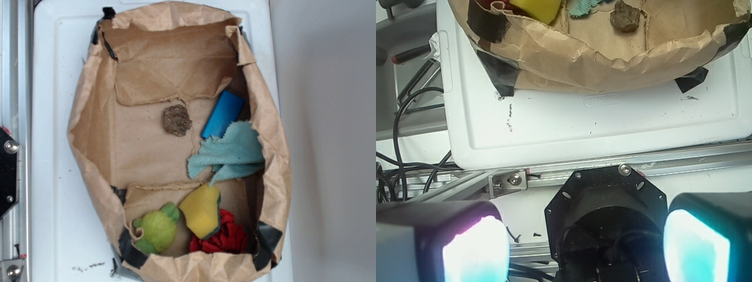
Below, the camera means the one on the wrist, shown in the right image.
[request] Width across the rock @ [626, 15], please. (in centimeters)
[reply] Something like 3.6 centimeters.
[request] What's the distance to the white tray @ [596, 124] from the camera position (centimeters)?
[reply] 28.9 centimeters, roughly.
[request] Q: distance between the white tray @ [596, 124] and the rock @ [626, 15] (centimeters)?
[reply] ~13.8 centimeters
